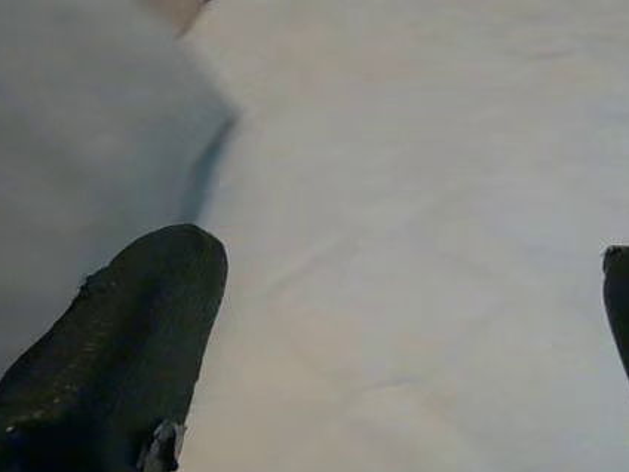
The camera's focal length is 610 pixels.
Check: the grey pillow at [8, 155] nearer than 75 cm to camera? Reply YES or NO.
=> YES.
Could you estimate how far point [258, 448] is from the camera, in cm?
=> 31.2
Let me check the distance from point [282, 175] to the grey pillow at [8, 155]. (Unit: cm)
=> 22.7
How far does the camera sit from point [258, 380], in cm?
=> 33.9
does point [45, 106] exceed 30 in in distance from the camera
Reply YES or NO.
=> NO.
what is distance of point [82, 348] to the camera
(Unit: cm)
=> 6.7
